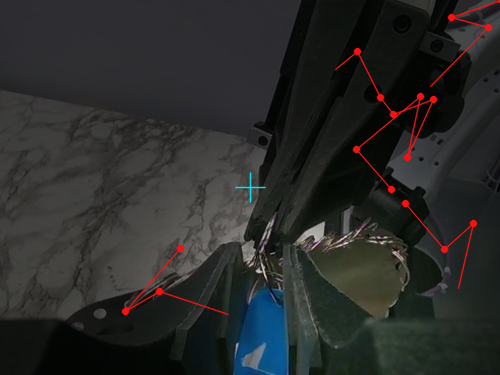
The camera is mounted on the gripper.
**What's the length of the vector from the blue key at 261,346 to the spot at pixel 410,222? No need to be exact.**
About 36 cm, straight-line.

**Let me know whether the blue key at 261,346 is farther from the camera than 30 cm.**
No.

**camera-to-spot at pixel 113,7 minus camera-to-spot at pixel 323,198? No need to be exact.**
I'd say 55 cm.

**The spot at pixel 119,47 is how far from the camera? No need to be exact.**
78 cm or so.

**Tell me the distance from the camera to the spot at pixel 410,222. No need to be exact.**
That's 46 cm.

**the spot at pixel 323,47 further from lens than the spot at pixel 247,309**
Yes.

